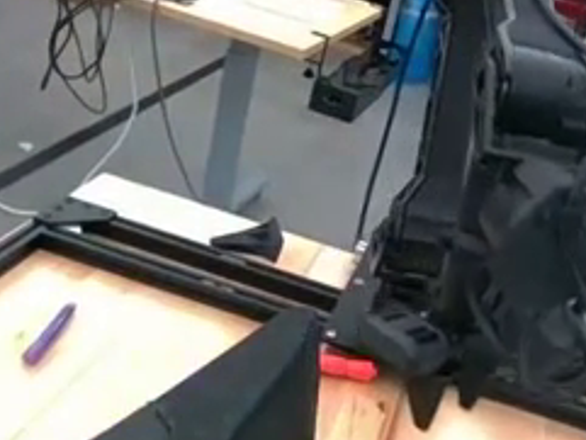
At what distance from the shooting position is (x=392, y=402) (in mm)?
713

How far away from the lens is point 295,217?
2808 millimetres

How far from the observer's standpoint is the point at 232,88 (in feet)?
7.883

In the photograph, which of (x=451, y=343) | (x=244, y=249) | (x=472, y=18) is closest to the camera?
(x=451, y=343)

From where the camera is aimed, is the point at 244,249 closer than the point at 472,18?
No

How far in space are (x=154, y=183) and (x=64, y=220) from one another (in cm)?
199.3

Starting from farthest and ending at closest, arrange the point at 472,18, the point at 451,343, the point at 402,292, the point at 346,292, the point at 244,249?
1. the point at 244,249
2. the point at 346,292
3. the point at 402,292
4. the point at 472,18
5. the point at 451,343

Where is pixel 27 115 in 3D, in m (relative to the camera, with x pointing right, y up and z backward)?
(-0.980, 0.394, -3.119)

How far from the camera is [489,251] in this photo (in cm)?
45.9

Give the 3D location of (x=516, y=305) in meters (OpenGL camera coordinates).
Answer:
(0.132, -0.050, -0.449)

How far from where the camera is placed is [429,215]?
2.222 feet

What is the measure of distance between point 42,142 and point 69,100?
420 mm

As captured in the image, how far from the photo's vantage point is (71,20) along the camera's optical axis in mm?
2082

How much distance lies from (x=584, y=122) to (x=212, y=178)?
2136 millimetres

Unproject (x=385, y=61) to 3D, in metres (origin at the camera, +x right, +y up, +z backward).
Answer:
(0.299, 0.503, -2.487)

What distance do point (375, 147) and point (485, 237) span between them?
121.87 inches

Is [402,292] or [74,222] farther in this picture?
[74,222]

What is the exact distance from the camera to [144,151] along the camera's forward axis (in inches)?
118.80

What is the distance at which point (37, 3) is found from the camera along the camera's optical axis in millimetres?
4294

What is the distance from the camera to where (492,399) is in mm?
740

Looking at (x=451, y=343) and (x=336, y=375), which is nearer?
(x=451, y=343)

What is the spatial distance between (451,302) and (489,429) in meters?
0.233

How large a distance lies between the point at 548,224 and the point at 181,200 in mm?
602
